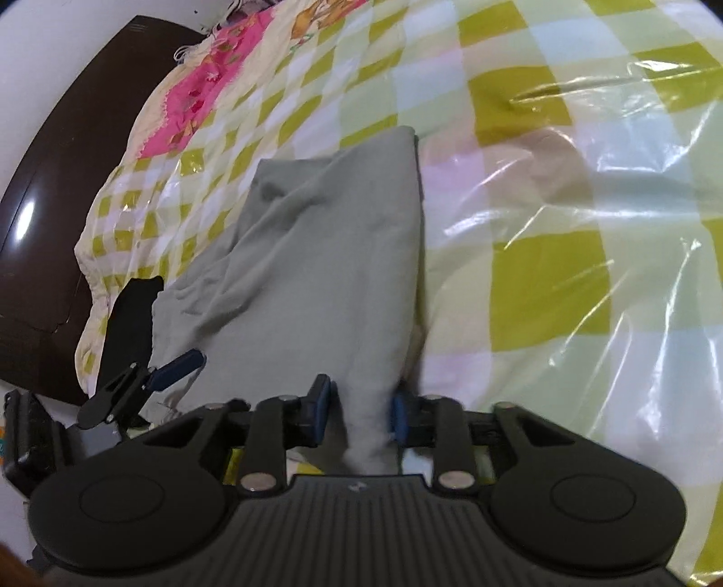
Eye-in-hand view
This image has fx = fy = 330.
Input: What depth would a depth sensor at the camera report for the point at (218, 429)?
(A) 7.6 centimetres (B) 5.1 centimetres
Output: A
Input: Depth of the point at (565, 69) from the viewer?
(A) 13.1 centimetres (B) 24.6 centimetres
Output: A
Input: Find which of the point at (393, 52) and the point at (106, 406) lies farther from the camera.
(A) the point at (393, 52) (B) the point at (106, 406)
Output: A
